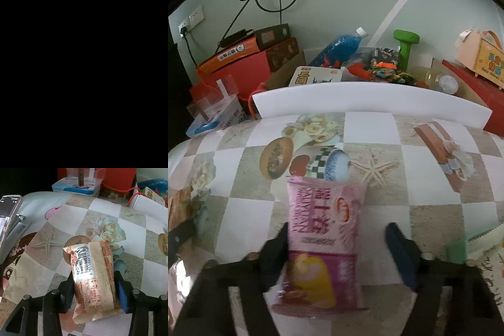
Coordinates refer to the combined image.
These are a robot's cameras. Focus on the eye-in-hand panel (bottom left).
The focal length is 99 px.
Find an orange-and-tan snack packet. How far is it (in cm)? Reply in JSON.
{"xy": [93, 279], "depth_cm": 9.4}
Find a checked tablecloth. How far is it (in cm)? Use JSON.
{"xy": [133, 243], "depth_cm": 15.8}
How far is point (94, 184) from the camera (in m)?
0.258
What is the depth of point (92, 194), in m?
0.248
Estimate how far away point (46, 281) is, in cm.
11.3
